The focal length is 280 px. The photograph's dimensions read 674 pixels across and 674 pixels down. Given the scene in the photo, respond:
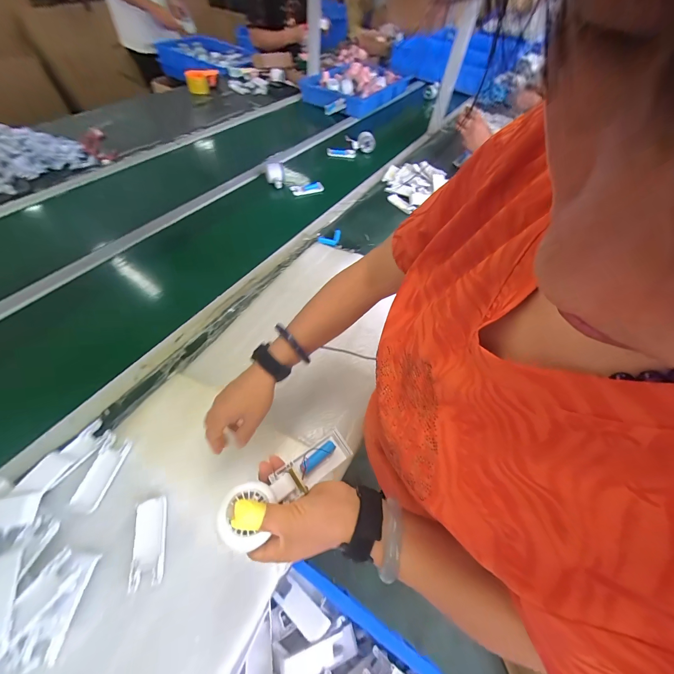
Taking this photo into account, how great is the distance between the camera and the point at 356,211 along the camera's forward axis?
0.914 m

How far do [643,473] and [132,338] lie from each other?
1.020 metres

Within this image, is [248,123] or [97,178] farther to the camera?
[248,123]

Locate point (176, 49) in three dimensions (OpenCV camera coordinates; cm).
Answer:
(-88.8, -159.0, 157.0)

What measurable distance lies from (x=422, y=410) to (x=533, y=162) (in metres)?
0.222

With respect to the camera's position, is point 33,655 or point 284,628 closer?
point 33,655

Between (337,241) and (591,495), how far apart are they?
768mm

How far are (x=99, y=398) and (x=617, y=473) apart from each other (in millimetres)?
683

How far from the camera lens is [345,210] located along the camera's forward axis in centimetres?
90.6

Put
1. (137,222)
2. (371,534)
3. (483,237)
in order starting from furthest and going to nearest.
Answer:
(137,222), (371,534), (483,237)

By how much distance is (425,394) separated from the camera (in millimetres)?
270

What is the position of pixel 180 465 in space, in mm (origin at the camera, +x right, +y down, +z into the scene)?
(-245, 200, 442)

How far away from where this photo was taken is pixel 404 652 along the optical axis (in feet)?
1.410

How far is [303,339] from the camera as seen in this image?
1.289 ft

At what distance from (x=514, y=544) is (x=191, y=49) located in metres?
2.478

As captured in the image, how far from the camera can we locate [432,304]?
27.7 cm

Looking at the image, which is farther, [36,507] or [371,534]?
[36,507]

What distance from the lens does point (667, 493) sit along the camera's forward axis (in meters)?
0.124

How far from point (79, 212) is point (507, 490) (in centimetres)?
136.2

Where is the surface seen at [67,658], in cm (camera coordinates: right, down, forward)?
(-31.9, 38.0, 33.5)

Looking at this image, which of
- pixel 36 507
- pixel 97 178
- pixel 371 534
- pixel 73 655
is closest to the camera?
pixel 371 534

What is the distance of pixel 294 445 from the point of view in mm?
486

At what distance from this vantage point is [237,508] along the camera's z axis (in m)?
0.256
